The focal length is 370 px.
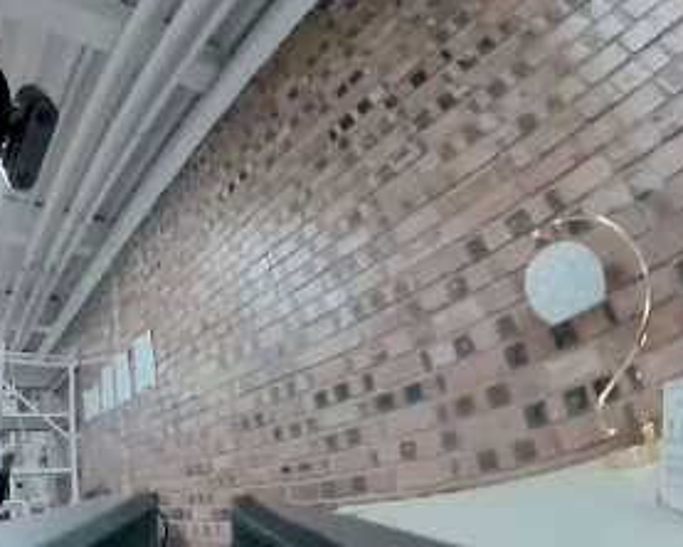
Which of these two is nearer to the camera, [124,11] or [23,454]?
[124,11]

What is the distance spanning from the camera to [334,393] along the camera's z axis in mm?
980

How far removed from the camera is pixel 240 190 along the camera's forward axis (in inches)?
54.09

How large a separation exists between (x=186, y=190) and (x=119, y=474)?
154.6 centimetres

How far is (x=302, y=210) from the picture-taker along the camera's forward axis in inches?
46.24

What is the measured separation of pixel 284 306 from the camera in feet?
3.737

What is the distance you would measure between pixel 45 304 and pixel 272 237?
287.4 cm

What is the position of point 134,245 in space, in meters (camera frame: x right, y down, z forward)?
(-1.157, -0.185, 1.893)

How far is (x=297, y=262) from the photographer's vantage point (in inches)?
45.13

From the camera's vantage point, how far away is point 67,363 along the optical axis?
7.044ft

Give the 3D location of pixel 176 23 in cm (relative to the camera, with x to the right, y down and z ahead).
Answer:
(-57.3, -102.2, 124.9)

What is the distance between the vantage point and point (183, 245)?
1.555 m

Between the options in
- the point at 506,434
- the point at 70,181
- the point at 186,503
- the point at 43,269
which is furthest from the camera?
the point at 43,269

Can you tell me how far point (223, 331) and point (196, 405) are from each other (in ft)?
1.067

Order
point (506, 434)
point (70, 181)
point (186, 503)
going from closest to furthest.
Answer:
point (506, 434)
point (186, 503)
point (70, 181)

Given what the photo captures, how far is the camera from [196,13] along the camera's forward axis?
1.250 meters

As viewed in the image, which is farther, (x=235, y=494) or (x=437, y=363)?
(x=235, y=494)

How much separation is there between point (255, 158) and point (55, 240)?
1.658 m

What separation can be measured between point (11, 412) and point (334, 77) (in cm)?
284.4

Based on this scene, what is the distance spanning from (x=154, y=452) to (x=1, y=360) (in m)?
1.500

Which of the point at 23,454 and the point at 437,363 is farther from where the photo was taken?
the point at 23,454

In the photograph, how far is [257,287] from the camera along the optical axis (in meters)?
1.227

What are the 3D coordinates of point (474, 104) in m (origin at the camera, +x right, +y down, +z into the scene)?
(0.333, -0.397, 0.905)
